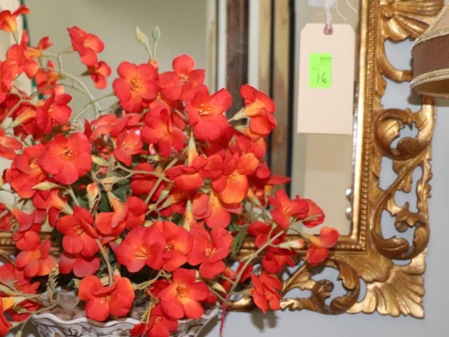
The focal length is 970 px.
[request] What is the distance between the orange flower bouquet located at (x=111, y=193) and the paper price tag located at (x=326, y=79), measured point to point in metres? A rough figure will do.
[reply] 0.47 m.
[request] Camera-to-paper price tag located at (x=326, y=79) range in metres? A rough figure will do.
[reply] 1.28 m.
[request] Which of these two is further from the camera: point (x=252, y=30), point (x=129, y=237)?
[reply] Point (x=252, y=30).
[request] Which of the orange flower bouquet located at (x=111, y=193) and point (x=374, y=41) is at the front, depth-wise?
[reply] The orange flower bouquet located at (x=111, y=193).
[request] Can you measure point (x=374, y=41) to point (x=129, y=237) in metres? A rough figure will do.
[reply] 0.55 m.
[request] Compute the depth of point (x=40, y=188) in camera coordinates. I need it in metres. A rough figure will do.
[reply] 0.95 m.
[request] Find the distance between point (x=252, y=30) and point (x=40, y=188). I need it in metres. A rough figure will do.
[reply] 0.47 m.
